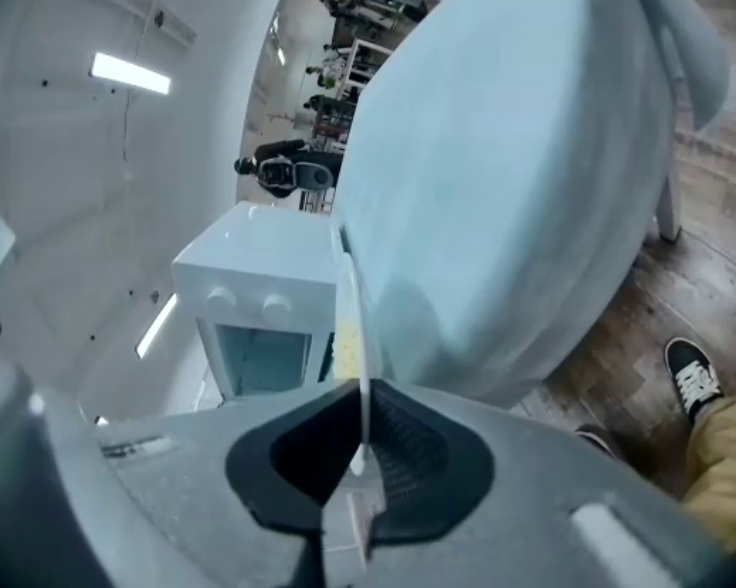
<question>Guess how far the spot at pixel (299, 157) is from the lens. Measure in inches.</question>
<answer>73.9 inches</answer>
<question>Does the spot at pixel (311, 234) fall at a range of less than 6 inches from the camera? Yes or no?</question>
<answer>no</answer>
<question>Depth reading at the spot at pixel (463, 384)? Measure in inches.</question>
<answer>5.9 inches</answer>
<question>What's the z-distance of the spot at pixel (468, 201) from the camera? Measure in inches.</question>
<answer>4.6 inches</answer>
<question>I'd like the distance from the camera to the spot at pixel (423, 173). Measure in inches.</question>
<answer>6.5 inches</answer>
<question>How far would I have to move to get from the spot at pixel (299, 157) to the spot at pixel (423, 173) in a straight line? Measure in inches.</question>
<answer>89.3 inches</answer>
<question>Which lies at the greater depth: the spot at pixel (454, 217) or the spot at pixel (294, 250)?</question>
<answer>the spot at pixel (294, 250)</answer>
